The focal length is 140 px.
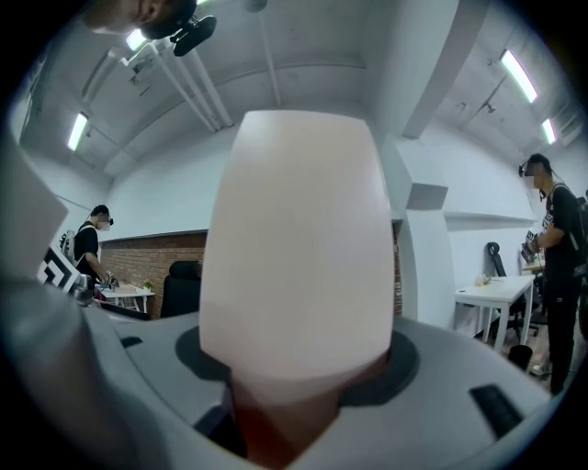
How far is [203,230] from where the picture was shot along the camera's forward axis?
3.725ft

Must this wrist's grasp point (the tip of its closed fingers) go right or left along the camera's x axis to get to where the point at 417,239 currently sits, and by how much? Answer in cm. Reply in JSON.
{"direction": "right", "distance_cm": 94.0}

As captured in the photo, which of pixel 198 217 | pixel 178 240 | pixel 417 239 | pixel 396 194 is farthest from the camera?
pixel 178 240

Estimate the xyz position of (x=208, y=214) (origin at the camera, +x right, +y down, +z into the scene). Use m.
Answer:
(-0.793, -0.187, 1.137)

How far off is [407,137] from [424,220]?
0.787 m

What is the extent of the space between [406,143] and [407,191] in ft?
1.589

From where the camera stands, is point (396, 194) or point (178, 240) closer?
point (396, 194)

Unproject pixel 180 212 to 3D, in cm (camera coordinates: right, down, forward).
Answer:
(-118.8, -23.1, 119.0)

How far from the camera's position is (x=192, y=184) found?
1259mm

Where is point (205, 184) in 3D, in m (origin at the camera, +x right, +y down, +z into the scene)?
(-0.918, -0.510, 1.230)

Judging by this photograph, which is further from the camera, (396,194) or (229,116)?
(229,116)

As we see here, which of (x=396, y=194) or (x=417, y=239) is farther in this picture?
(x=396, y=194)

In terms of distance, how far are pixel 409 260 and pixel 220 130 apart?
251.0 centimetres

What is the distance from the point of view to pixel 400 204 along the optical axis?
3.209ft

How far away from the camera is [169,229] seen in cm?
116.0

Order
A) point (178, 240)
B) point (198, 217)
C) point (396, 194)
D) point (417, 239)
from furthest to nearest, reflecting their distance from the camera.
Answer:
point (178, 240), point (198, 217), point (396, 194), point (417, 239)

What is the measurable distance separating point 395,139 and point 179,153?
259.6 centimetres

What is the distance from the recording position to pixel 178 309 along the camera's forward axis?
913 mm

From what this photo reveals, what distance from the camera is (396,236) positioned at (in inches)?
42.22

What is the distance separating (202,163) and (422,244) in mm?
2273

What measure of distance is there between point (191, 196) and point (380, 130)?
217.2 centimetres

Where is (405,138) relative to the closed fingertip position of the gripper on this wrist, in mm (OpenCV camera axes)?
(1011, -934, 802)

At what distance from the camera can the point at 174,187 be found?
129.8 cm

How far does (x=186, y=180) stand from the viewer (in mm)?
1293

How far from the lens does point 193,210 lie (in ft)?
3.842

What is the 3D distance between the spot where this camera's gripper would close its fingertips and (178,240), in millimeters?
1737
